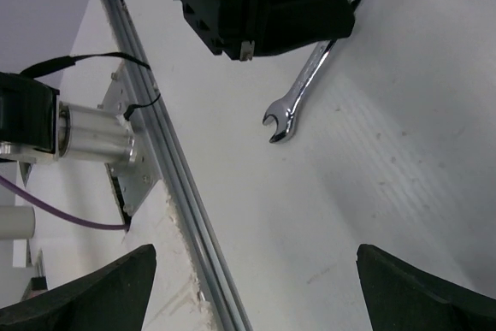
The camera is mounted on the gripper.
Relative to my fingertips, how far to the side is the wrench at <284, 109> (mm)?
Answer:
Right 23 mm.
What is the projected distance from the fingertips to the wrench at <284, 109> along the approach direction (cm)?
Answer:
Approx. 14.1 cm.
